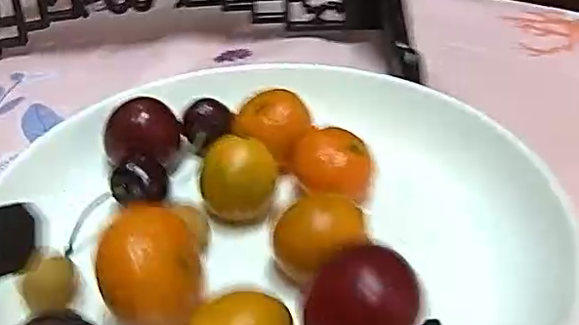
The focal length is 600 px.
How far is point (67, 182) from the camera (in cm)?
29.1
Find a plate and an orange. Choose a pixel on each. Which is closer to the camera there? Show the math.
Plate: pixel (488, 232), depth ≈ 25.4 cm
Orange: pixel (146, 254), depth ≈ 20.6 cm
Comparison: 20.6 < 25.4
Closer: orange
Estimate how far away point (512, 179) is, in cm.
25.9
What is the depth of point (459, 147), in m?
0.287
